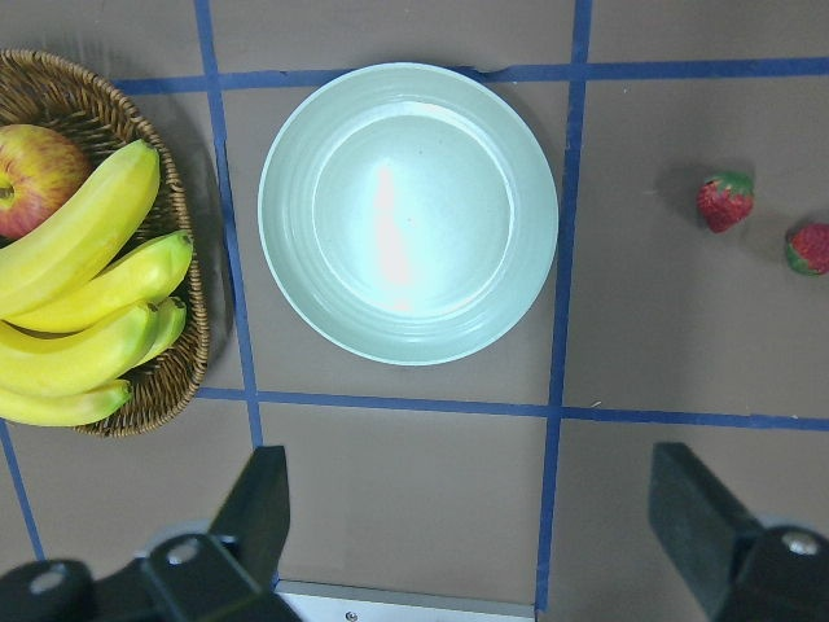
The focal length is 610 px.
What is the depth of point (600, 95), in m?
0.373
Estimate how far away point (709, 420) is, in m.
0.438
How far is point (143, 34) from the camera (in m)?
0.400
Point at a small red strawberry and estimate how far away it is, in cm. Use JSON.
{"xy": [727, 193], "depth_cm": 35.7}
